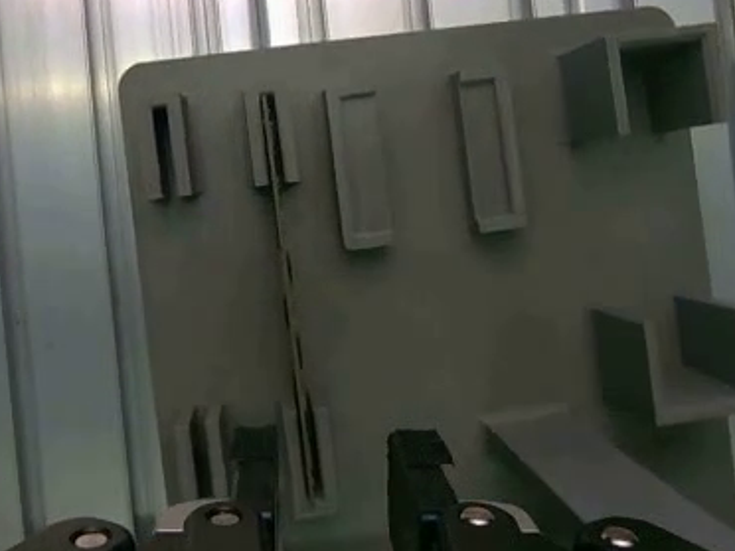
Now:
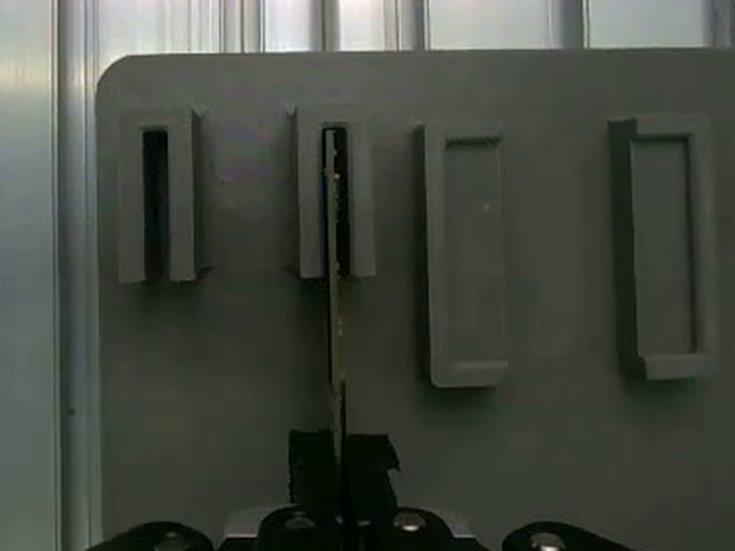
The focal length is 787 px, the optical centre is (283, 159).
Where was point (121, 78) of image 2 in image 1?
[133, 78]
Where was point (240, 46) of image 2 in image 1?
[207, 50]
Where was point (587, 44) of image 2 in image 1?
[431, 26]
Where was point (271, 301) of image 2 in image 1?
[241, 208]
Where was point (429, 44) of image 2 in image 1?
[329, 36]
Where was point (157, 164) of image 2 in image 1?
[162, 128]
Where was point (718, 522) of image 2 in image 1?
[540, 325]
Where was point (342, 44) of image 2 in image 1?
[272, 42]
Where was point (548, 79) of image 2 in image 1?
[405, 52]
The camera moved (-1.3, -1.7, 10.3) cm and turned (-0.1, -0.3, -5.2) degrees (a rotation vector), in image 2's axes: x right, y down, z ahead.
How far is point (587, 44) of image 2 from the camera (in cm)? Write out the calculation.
Match in image 1: (431, 26)
Lens distortion: small
Without the rotation = (431, 26) rotated by (0.1, 0.3, 5.2) degrees = (447, 39)
Disparity in x = 447 - 587 = -140 px
Pixels from centre = 447 - 283 = 164 px
Depth = (focal length * move right - pixels from centre * move ahead) / disparity = (787 * (-1.3) - 164 * 10.3) / (-140) = (-1023.1 - 1689.2) / (-140) = -2712.3 / (-140) = 19.4 cm
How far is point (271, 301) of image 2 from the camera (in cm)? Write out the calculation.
Match in image 1: (241, 208)
Lens distortion: small
Without the rotation = (241, 208) rotated by (0.1, 0.3, 5.2) degrees = (241, 203)
Disparity in y = 203 - 301 = -98 px
Pixels from centre = 203 - 159 = 44 px
Depth = (focal length * move down - pixels from centre * move ahead) / disparity = (787 * (-1.7) - 44 * 10.3) / (-98) = (-1337.9 - 453.2) / (-98) = -1791.1 / (-98) = 18.3 cm
